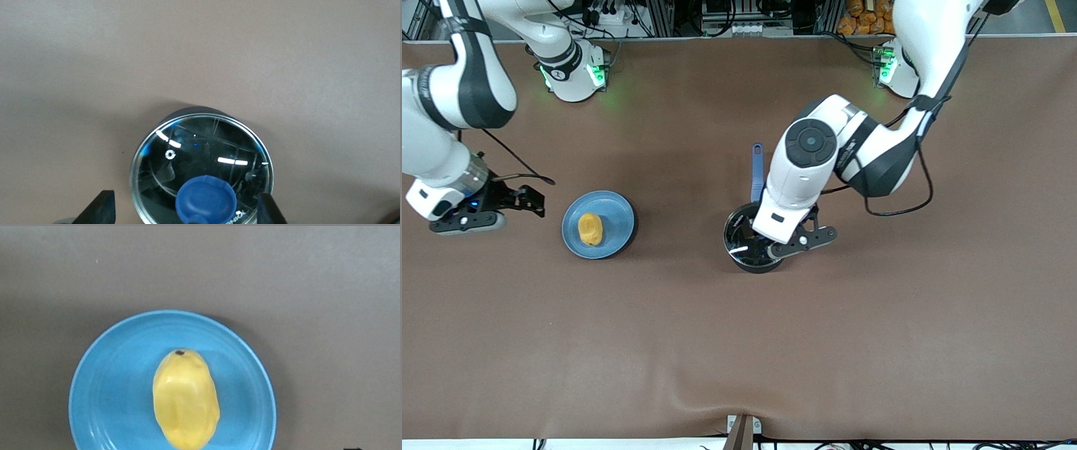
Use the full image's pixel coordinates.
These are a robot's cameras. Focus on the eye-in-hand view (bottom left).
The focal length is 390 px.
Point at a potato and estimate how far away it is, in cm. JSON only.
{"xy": [185, 402], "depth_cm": 31.9}
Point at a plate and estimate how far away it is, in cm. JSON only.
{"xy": [113, 387], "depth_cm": 38.2}
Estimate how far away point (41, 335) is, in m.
0.390
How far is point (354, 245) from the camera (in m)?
0.361
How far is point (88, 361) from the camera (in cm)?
36.7
